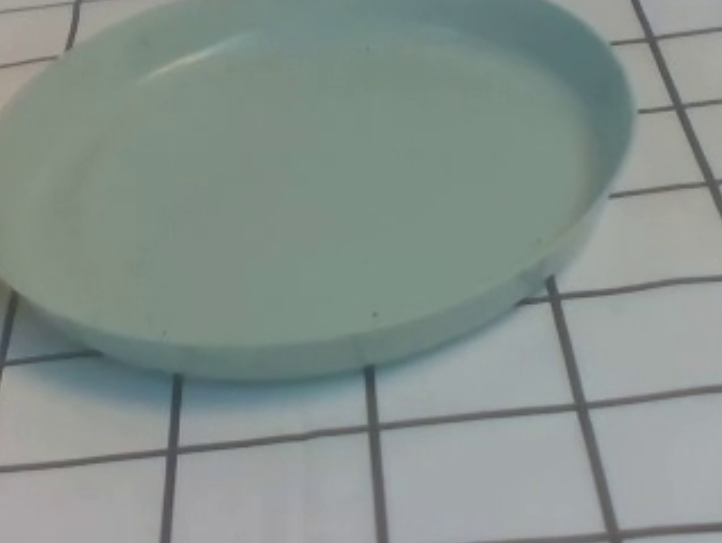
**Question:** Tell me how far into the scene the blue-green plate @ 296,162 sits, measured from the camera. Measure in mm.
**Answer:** 411

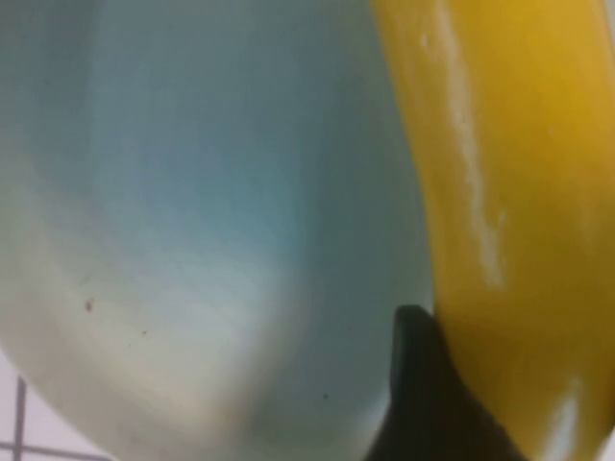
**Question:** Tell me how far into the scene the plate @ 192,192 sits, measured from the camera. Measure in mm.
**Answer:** 159

